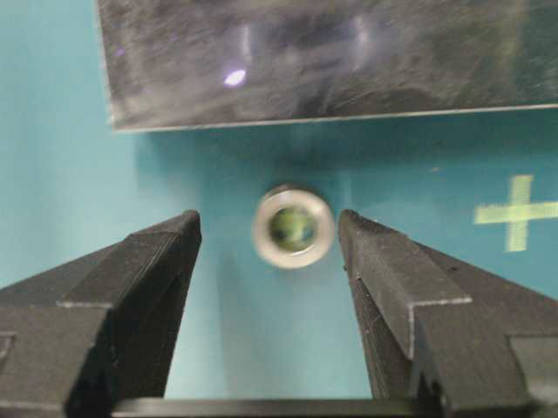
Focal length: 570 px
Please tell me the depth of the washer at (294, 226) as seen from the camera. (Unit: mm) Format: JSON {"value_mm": 180}
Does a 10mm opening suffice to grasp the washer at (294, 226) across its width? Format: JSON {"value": false}
